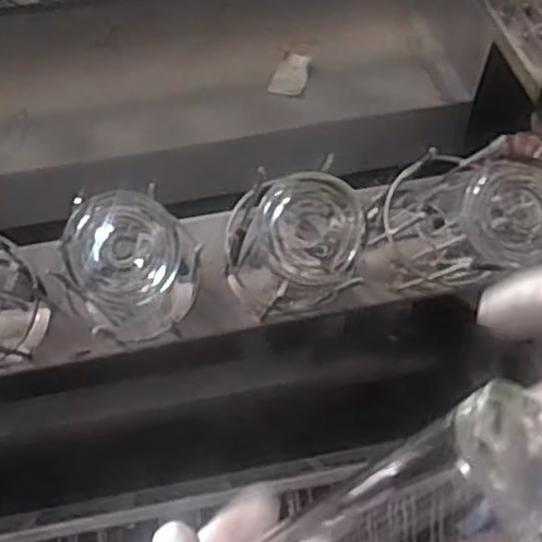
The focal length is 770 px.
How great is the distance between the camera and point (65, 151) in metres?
0.91

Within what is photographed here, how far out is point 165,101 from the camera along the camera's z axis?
3.293ft

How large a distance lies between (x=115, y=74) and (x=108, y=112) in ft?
0.25

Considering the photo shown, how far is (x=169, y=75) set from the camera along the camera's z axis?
1029 millimetres

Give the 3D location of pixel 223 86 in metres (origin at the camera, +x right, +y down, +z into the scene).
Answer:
(-0.065, -0.248, 1.017)

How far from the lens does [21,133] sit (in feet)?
2.98

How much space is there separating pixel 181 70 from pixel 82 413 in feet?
1.66

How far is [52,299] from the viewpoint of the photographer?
60.4 cm

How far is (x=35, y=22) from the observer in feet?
3.44

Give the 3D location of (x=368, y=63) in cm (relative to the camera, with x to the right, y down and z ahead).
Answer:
(13.1, -28.3, 103.7)

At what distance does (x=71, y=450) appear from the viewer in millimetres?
1121

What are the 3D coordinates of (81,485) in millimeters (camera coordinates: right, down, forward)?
(-273, 303, 1131)

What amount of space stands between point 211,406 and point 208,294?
23.78 inches

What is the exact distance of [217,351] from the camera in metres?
1.18

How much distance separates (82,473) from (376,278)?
26.12 inches

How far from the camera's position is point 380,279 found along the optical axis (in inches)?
25.52

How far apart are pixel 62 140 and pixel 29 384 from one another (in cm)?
36.7
